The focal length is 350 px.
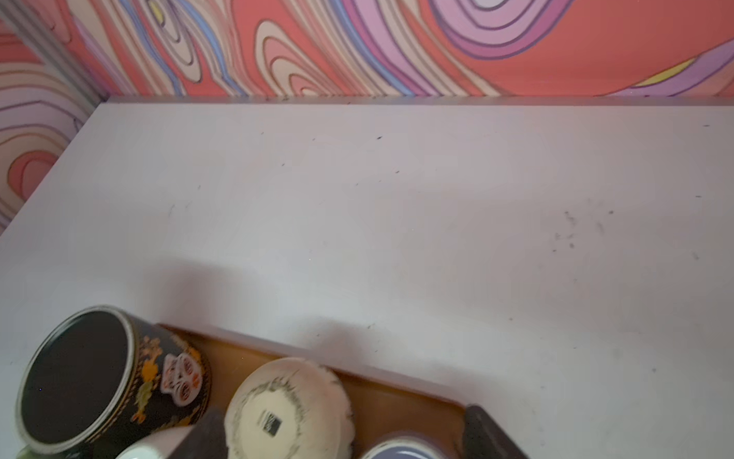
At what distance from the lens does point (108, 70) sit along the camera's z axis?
0.637 metres

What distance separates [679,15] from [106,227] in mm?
749

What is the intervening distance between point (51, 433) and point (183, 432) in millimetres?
103

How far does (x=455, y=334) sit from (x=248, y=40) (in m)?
0.487

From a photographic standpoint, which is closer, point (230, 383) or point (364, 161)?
point (230, 383)

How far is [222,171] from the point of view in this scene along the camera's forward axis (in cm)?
50.3

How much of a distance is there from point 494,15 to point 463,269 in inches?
11.16

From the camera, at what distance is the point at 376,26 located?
463 mm

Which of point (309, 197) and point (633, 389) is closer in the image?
point (633, 389)

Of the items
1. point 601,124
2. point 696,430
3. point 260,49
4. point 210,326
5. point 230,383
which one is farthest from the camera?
point 260,49

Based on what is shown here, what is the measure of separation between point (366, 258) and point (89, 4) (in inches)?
23.62

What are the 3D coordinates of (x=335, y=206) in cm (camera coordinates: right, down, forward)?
(-4.2, -2.7, 43.6)

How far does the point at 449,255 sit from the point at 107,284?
43.9 cm

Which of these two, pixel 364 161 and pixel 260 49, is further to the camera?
pixel 260 49

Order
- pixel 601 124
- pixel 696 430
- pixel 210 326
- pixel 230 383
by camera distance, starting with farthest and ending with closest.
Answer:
1. pixel 601 124
2. pixel 210 326
3. pixel 230 383
4. pixel 696 430

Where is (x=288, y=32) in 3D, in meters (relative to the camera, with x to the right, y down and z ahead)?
(-0.116, -0.266, 0.497)

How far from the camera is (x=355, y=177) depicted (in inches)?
17.79

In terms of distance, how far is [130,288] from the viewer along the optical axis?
0.430 meters

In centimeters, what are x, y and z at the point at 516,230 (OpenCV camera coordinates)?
(15.6, 0.1, 38.0)

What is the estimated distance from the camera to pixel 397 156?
0.457 metres

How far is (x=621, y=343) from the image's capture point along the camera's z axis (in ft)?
1.030

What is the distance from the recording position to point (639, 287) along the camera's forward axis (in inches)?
13.16

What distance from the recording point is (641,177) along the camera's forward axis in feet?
1.265
